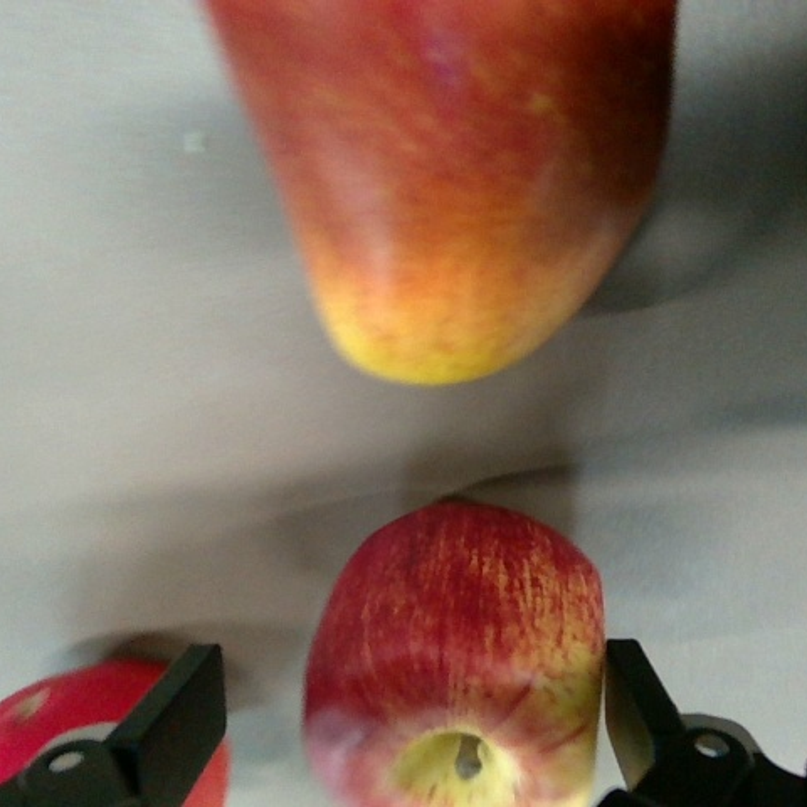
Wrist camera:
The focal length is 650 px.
* **offset to the bigger red-yellow fruit at pixel [456, 167], gripper frame:** 1cm to the right, then 10cm up, then 8cm back.
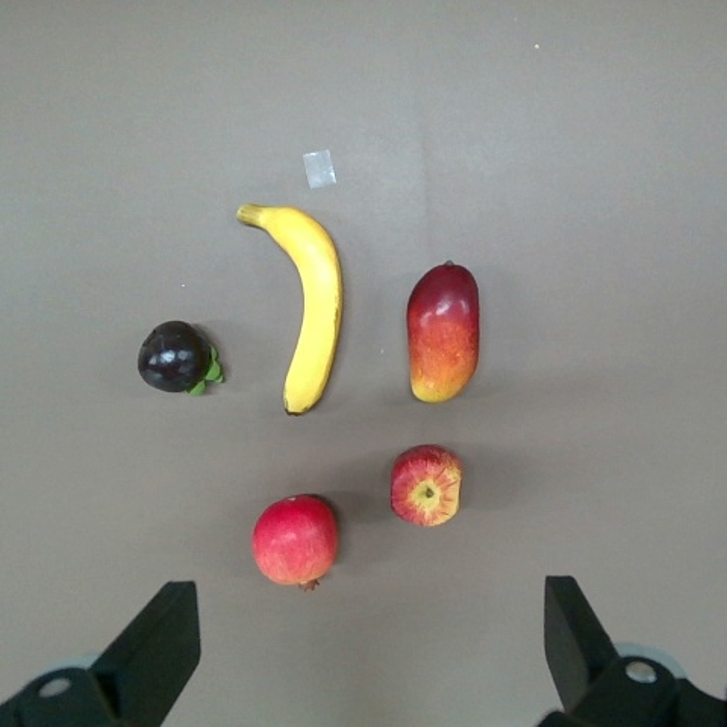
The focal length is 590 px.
* **offset to the red mango at pixel [444, 330], gripper frame:** 4cm to the right, then 7cm up, then 33cm forward.
